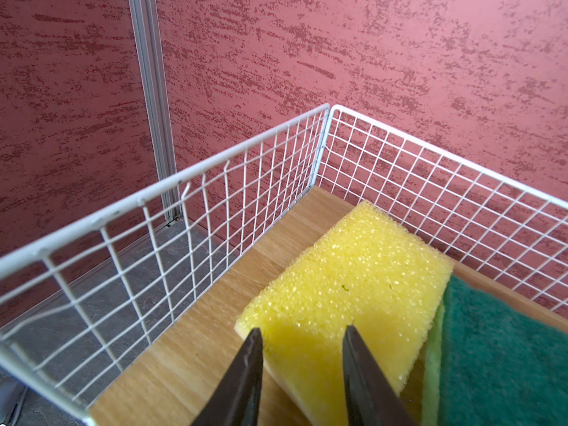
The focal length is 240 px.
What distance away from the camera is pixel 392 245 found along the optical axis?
0.139 meters

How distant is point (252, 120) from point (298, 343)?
0.427 m

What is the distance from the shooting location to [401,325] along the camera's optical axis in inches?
4.31

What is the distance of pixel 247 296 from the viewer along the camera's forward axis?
132mm

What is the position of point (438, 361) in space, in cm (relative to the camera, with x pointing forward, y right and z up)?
(10.6, 7.1, -6.3)

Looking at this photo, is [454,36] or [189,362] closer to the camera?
[189,362]

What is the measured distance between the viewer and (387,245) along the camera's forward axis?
139mm

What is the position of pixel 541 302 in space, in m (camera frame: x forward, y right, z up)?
(0.347, 0.398, -0.130)

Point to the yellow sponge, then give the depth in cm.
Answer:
[349,276], 12.3 cm

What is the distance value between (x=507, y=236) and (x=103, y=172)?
2.481 ft

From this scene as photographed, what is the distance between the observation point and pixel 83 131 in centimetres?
48.0

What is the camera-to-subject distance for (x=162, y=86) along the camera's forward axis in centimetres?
54.0

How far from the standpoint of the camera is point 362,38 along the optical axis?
30.3 centimetres

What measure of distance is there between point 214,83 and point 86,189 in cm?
34.2

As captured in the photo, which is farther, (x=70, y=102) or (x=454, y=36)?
(x=70, y=102)

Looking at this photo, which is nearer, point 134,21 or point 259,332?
point 259,332

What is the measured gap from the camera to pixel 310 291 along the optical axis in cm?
11.5

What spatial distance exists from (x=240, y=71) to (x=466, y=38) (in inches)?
13.16
